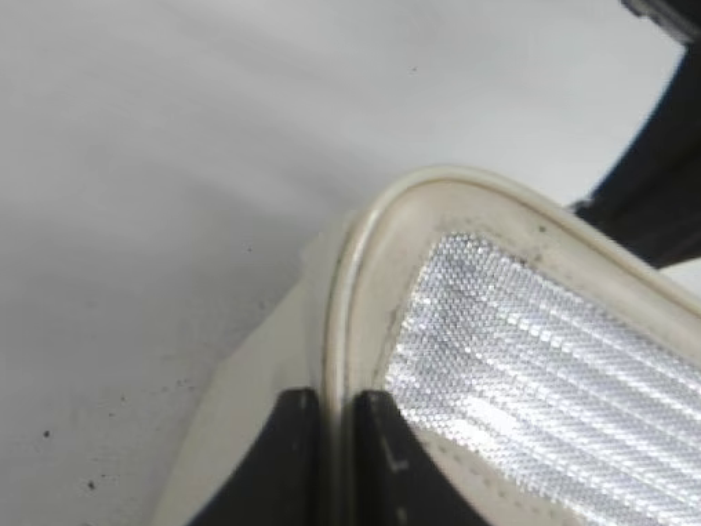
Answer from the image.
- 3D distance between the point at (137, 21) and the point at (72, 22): 2.6 cm
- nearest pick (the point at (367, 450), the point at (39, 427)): the point at (367, 450)
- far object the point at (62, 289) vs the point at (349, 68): the point at (349, 68)
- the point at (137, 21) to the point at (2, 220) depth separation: 4.1 cm
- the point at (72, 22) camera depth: 27.6 cm
